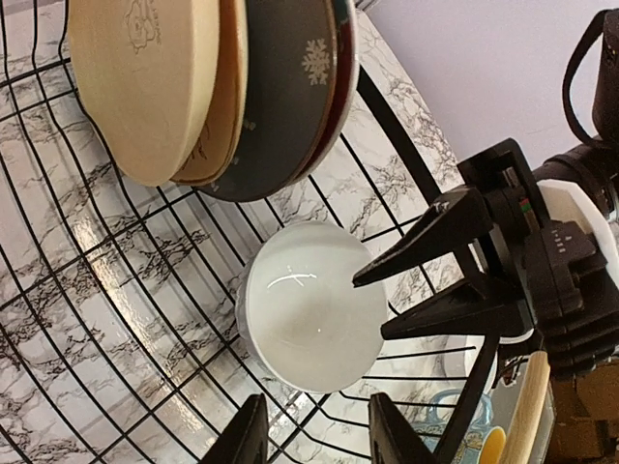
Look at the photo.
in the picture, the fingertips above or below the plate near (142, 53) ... below
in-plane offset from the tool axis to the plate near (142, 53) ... 83 millimetres left; 116 millimetres up
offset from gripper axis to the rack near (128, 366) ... 141 millimetres left; 84 millimetres down
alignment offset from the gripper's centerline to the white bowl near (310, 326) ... 5 millimetres left; 78 millimetres down
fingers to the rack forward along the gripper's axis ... 84 millimetres
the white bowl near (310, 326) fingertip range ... 158 millimetres
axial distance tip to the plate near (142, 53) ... 83 millimetres
